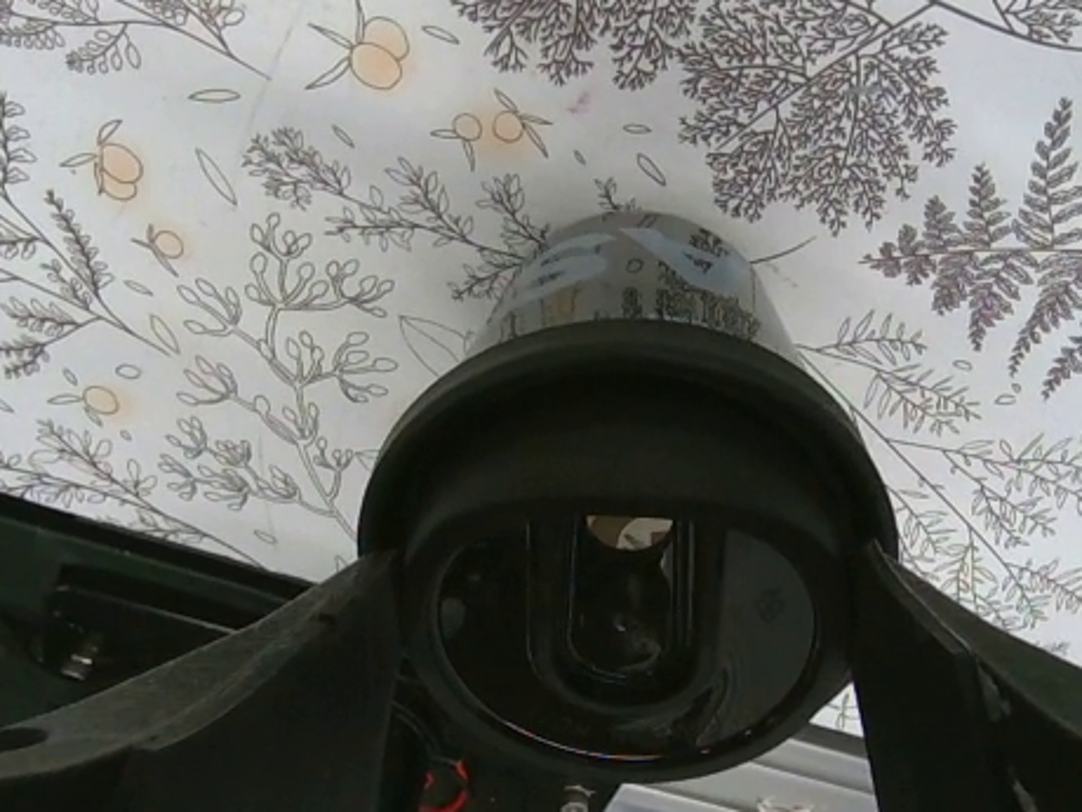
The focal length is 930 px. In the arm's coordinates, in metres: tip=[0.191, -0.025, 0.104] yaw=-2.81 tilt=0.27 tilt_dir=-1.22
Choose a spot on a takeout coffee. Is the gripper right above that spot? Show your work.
Takeout coffee: pixel (612, 406)
Going straight down, the gripper lands at: (627, 569)
Gap right in the picture ≈ -0.002 m
Gap up in the picture ≈ 0.030 m
Picture right, in the arm's axes = (cos(yaw), sin(yaw)) = (cos(-2.81), sin(-2.81)) = (-0.946, -0.326)
Picture up, in the arm's axes = (-sin(yaw), cos(yaw)) = (0.326, -0.946)
Move = gap right × picture right + gap up × picture up = -0.002 × (-0.946, -0.326) + 0.030 × (0.326, -0.946) = (0.012, -0.028) m
New position = tip + move = (0.191, -0.025) + (0.012, -0.028) = (0.203, -0.053) m
Distance to move = √(0.012² + (-0.028)²) = 0.030 m
Lined up (within 0.02 m)? 0.030 ≥ 0.02, so no
